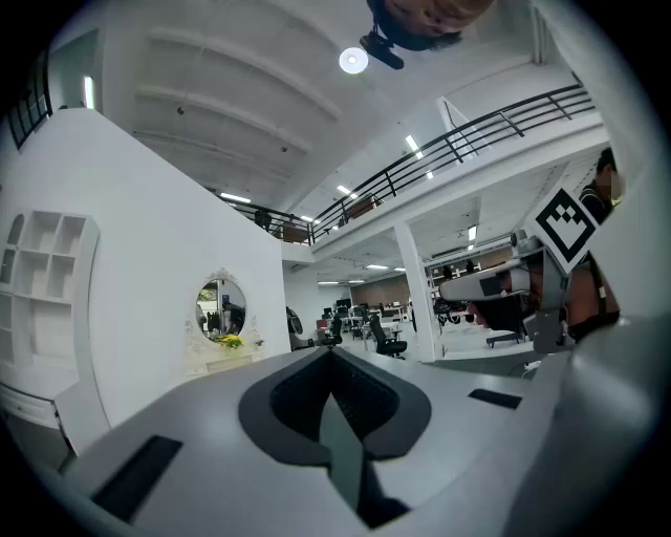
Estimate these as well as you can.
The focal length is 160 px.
the depth at the spot at pixel 220,269? No need to be exact. Tell me briefly. -> Roughly 125 cm from the viewpoint.
Please tell me whether the spot at pixel 279,179 or the spot at pixel 255,287 is farther from the camera. Answer in a sentence. -> My answer is the spot at pixel 279,179.
does the camera sit more than 50 cm from the spot at pixel 202,194 -> Yes.
How much greater is the camera distance to the spot at pixel 307,208 than to the spot at pixel 342,263? No need to be exact. Tell me briefly. -> Around 85 cm deeper.
Could you work out the distance between the spot at pixel 326,167 and the spot at pixel 202,194? No need to be exact. Tell me briefly. -> About 388 cm.
The spot at pixel 255,287 and the spot at pixel 279,179: distance? No need to be exact. Tell me briefly. -> About 516 cm, straight-line.
